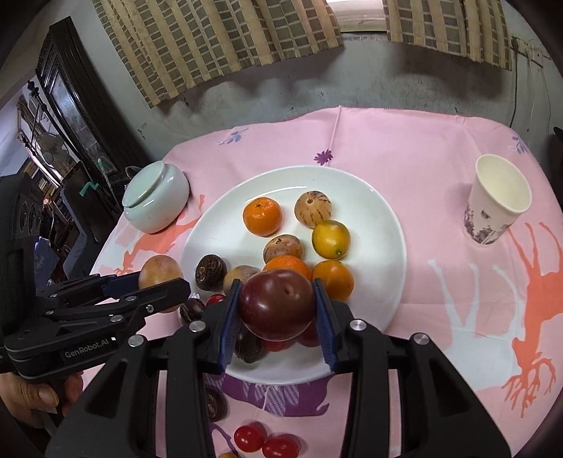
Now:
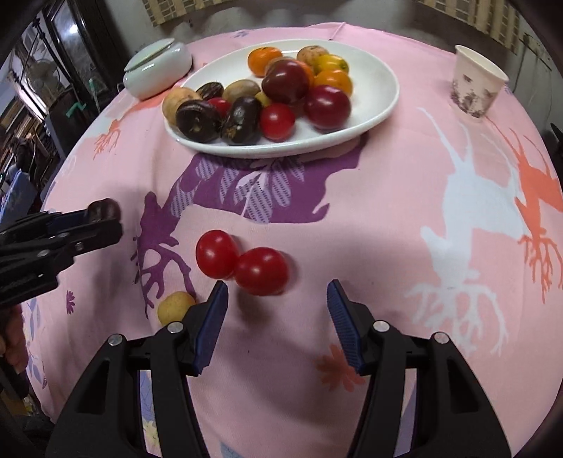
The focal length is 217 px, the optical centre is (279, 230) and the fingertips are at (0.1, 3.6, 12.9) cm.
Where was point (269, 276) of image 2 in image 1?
[285, 456]
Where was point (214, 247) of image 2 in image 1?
[246, 437]
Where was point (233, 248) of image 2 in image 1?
[259, 436]
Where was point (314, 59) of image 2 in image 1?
[313, 221]
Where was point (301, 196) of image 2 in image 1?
[306, 398]
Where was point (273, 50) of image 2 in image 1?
[268, 207]
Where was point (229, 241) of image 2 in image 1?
[256, 433]
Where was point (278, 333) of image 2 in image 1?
out of view
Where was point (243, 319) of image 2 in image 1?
out of view
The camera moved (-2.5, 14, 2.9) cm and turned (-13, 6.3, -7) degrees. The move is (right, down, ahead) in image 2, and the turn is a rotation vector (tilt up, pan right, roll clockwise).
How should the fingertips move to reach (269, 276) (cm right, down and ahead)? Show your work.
In image 1: (285, 456)
Lens distortion: too large to triangulate
Estimated depth ≈ 11.9 cm
Right of the camera = (x − centre x) × depth ÷ focal length = (269 − 279) × 11.9 ÷ 217 = -0.5 cm
Down from the camera = (y − centre y) × depth ÷ focal length = (276 − 230) × 11.9 ÷ 217 = 2.5 cm
From the fingertips = (right, down, depth) − fingertips = (-0.5, 2.5, 11.9) − (0.1, 3.6, 12.9) = (-0.6, -1.1, -1.0) cm
Between the fingers? maybe
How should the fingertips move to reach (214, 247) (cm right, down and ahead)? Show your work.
In image 1: (246, 437)
Lens distortion: too large to triangulate
Estimated depth ≈ 12.7 cm
Right of the camera = (x − centre x) × depth ÷ focal length = (214 − 279) × 12.7 ÷ 217 = -3.8 cm
Down from the camera = (y − centre y) × depth ÷ focal length = (247 − 230) × 12.7 ÷ 217 = 1.0 cm
From the fingertips = (right, down, depth) − fingertips = (-3.8, 1.0, 12.7) − (0.1, 3.6, 12.9) = (-3.9, -2.6, -0.2) cm
Between the fingers? no
